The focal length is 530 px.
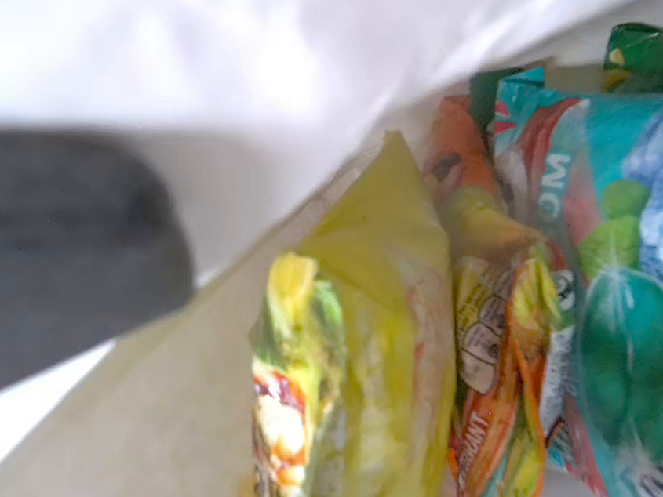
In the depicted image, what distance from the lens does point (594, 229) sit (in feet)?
0.453

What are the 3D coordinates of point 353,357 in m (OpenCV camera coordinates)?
(0.003, 0.017, 0.086)

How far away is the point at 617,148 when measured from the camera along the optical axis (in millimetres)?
133

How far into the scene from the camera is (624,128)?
13.3cm

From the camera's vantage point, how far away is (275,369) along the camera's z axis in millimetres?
84

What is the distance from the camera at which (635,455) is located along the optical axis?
0.136 metres

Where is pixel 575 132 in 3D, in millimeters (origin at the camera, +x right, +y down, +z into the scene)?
(66, -29, 147)

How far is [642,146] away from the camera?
0.416ft

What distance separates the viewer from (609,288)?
136 mm

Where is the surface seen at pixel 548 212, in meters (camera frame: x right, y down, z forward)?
(0.061, -0.010, 0.154)

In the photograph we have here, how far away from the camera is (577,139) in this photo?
145 mm

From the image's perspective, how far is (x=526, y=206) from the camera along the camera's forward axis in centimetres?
16.3
